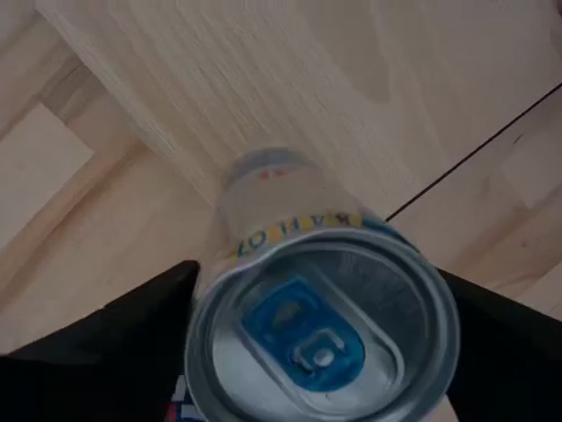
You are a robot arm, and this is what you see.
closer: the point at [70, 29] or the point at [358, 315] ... point at [358, 315]
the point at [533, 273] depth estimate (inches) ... 11.0
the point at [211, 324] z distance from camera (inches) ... 3.0
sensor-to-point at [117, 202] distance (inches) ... 9.2
